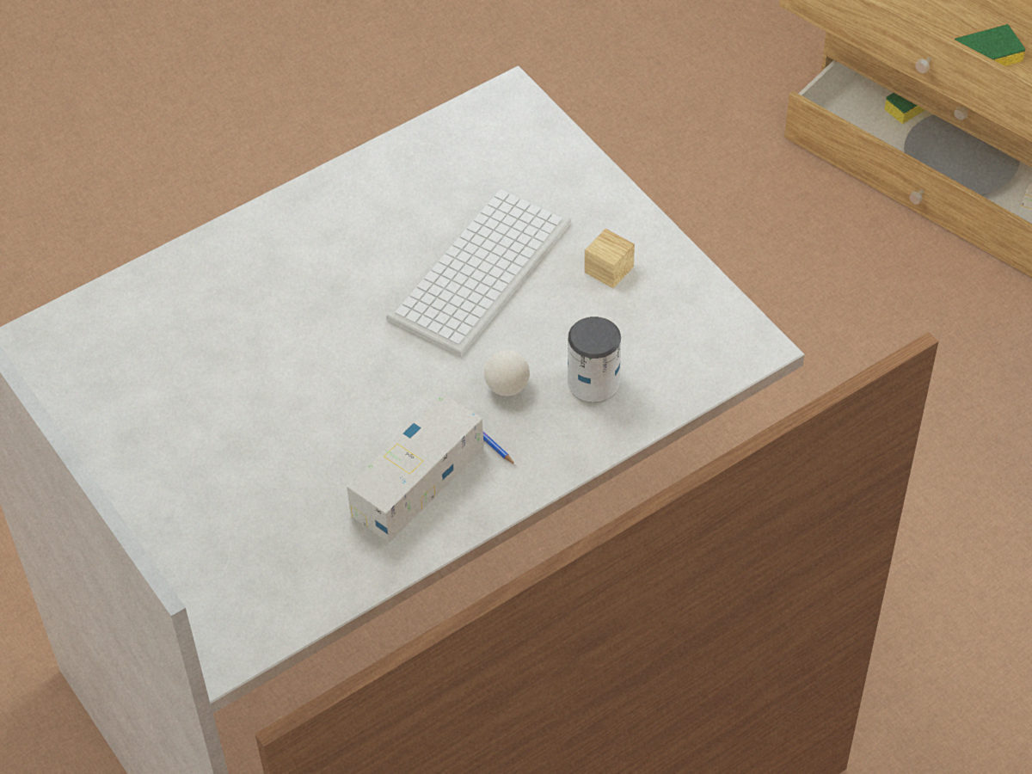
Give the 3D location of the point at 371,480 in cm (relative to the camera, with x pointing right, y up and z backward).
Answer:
(-19.4, -12.5, -298.2)

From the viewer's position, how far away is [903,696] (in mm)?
3901

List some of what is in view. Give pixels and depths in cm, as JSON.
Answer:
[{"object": "can", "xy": [593, 359], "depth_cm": 305.8}]

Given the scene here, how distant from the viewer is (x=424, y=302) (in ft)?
10.624

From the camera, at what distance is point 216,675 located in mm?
2887

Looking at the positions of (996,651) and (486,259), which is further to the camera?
(996,651)

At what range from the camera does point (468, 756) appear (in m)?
2.880

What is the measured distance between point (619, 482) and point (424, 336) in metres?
1.060

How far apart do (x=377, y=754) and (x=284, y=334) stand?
2.457 feet

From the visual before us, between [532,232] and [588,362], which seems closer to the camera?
[588,362]

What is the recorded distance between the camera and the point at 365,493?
2.970 meters

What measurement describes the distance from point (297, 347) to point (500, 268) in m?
0.321

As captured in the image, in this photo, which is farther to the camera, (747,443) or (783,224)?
(783,224)

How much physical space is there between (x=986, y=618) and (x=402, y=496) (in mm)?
1456

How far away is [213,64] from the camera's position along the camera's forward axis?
16.009ft

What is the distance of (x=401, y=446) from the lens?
3.015m

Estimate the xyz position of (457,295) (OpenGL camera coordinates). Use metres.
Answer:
(-0.086, 0.134, -3.248)

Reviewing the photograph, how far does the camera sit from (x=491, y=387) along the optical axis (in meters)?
3.124
